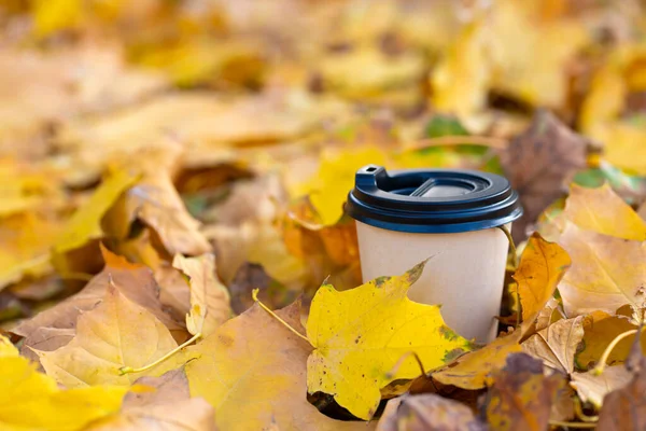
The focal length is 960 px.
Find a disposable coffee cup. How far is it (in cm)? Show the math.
Location: (439, 236)
Endpoints: (364, 167), (500, 296)
Span in pixels = √((500 − 364)² + (296 − 167)²) = 187 px
Real span ≈ 8.7 cm
Depth = focal length × real span / span in pixels = 960 × 8.7 / 187 = 44.7 cm
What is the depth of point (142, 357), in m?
0.44
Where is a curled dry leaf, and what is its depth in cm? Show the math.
Location: (87, 300)
Endpoints: (18, 334), (154, 280)
Span in pixels = √((154 − 18)² + (334 − 280)²) = 146 px
Real span ≈ 7.5 cm
Depth = focal length × real span / span in pixels = 960 × 7.5 / 146 = 49.3 cm
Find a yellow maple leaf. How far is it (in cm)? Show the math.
Location: (374, 339)
Endpoints: (309, 365), (438, 314)
Span in pixels = √((438 − 309)² + (365 − 314)²) = 139 px
Real span ≈ 6.1 cm
Depth = focal length × real span / span in pixels = 960 × 6.1 / 139 = 42.1 cm
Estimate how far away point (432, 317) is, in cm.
41.7
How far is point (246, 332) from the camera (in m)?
0.44
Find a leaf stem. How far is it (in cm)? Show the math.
Location: (160, 359)
Endpoints: (122, 375), (200, 336)
Span in pixels = √((200 − 122)² + (375 − 336)²) = 87 px
Real span ≈ 3.9 cm
Depth = focal length × real span / span in pixels = 960 × 3.9 / 87 = 43.0 cm
